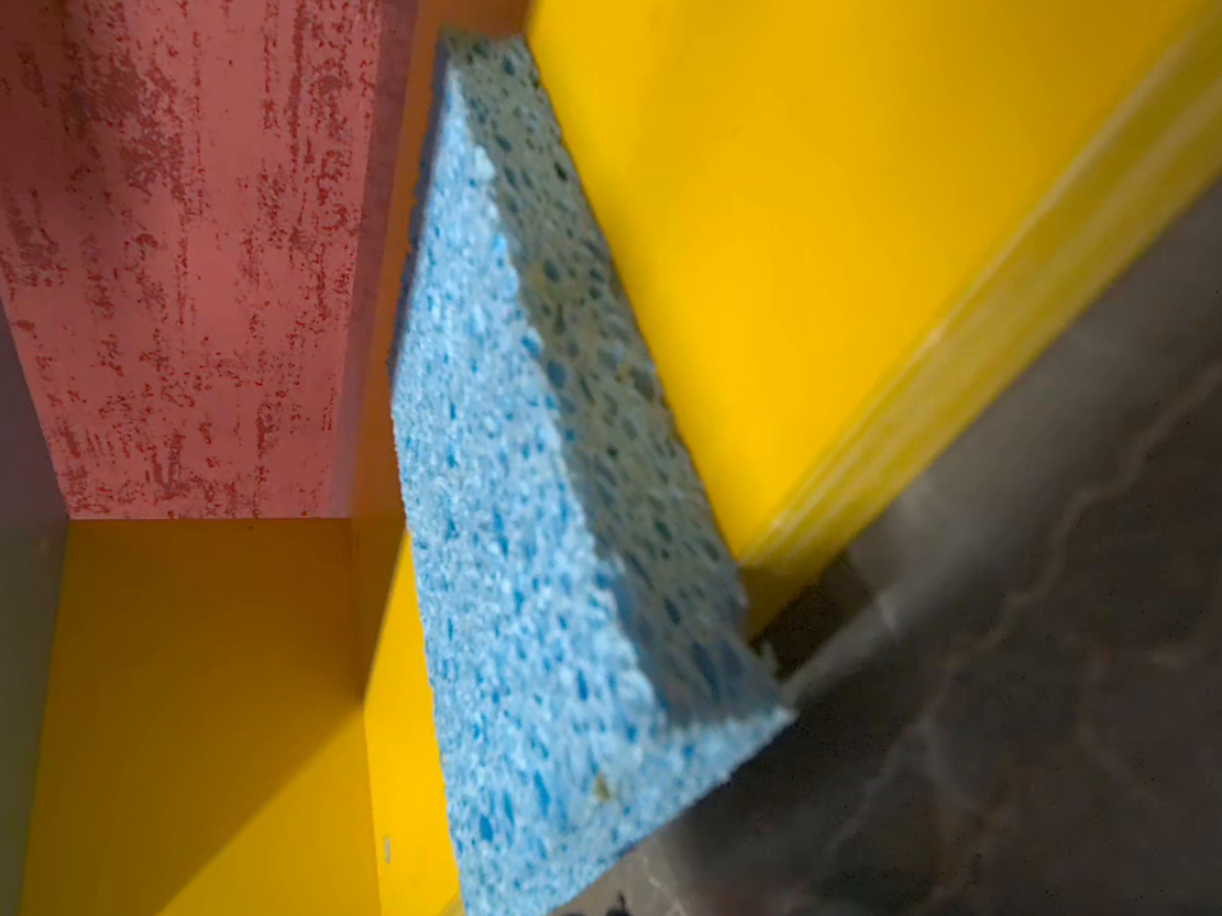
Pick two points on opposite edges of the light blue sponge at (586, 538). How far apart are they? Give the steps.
Physical size: about 11.5 cm
Opposite edges: (516, 37), (630, 849)
Size in pixels = sqrt((630 - 516)^2 + (849 - 37)^2) = 820 px
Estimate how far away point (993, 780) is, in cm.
6.3
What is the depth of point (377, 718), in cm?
29.4
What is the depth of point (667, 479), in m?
0.08
